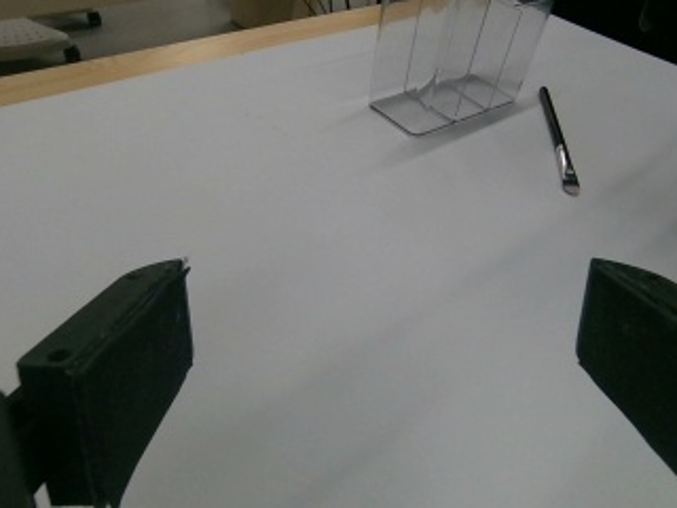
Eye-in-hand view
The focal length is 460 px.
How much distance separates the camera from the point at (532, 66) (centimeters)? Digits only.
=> 45.9
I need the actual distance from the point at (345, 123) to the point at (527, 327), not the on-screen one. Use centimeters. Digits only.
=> 20.4
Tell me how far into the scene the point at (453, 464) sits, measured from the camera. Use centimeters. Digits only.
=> 18.2
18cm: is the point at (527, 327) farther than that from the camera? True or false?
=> True
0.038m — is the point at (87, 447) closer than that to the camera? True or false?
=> False
